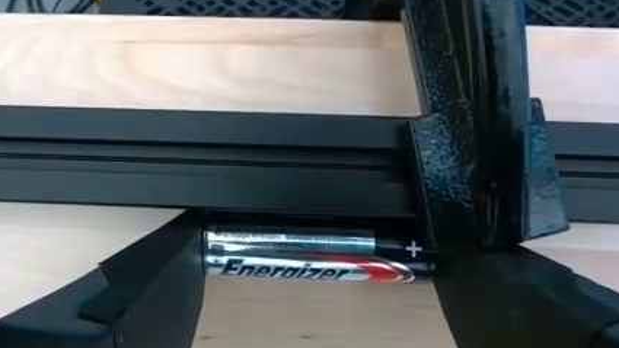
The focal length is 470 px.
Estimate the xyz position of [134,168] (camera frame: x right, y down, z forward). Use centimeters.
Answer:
(-3.1, -0.1, 8.0)

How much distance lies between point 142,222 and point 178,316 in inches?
0.87

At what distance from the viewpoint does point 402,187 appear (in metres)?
0.083

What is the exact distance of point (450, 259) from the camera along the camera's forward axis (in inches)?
3.61

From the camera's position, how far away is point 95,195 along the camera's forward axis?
0.079 m

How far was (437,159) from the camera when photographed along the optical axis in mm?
79

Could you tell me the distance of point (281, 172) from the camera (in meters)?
0.082

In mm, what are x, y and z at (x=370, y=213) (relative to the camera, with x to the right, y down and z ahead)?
(10, 7, 82)

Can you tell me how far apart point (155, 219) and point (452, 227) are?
0.186 feet

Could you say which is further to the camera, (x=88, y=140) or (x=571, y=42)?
(x=571, y=42)

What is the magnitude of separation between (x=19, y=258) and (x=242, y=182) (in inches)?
2.08

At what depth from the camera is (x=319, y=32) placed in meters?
0.101

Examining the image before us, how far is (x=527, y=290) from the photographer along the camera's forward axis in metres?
0.074

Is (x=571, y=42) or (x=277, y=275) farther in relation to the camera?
(x=571, y=42)

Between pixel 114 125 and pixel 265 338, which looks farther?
pixel 265 338

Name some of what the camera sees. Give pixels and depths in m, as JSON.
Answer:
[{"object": "black rail", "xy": [102, 157], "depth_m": 0.080}, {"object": "battery", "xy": [312, 256], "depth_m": 0.086}]

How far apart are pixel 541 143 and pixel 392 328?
2.01 inches

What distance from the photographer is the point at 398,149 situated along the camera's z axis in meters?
0.082
